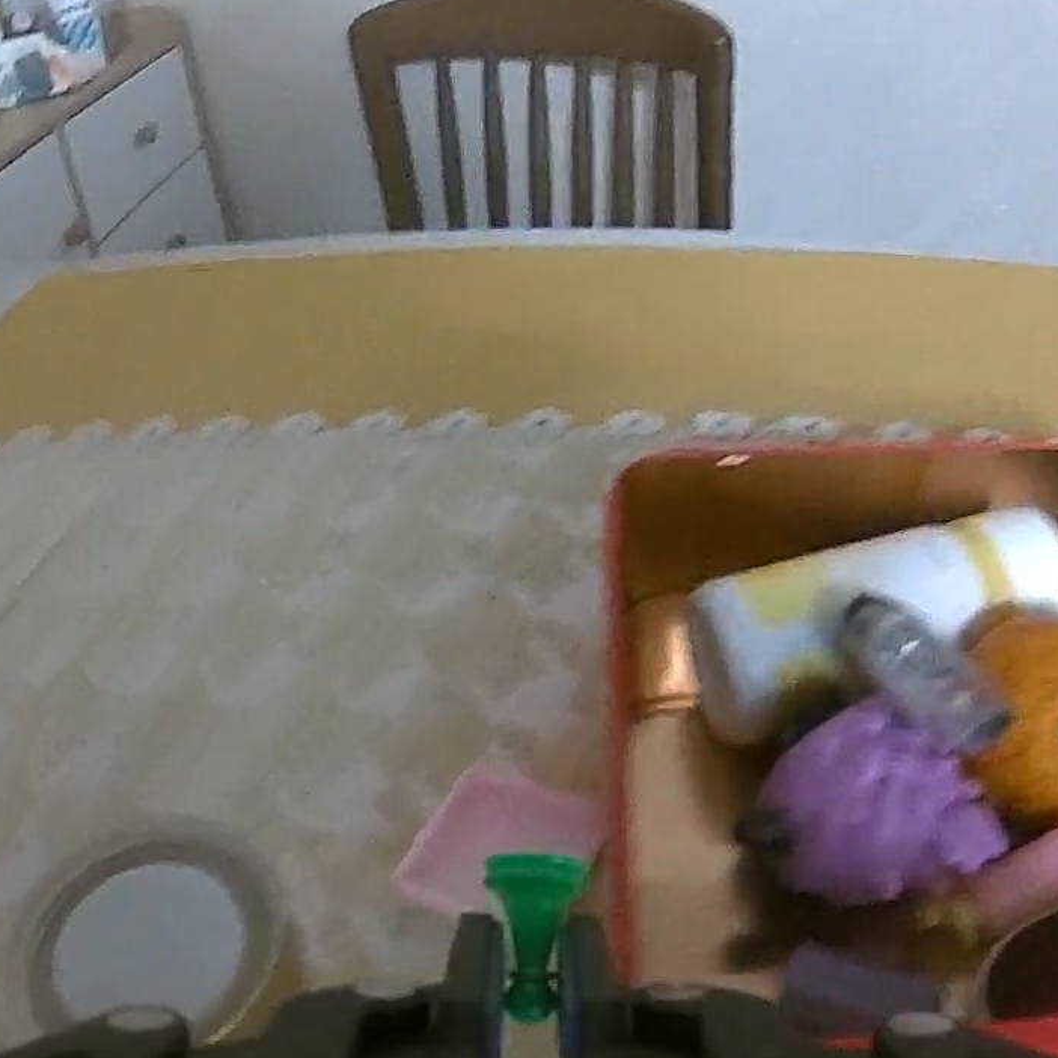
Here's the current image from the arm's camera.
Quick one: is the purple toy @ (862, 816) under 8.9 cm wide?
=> Yes.
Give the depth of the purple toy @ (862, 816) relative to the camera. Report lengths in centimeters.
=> About 23.7 cm.
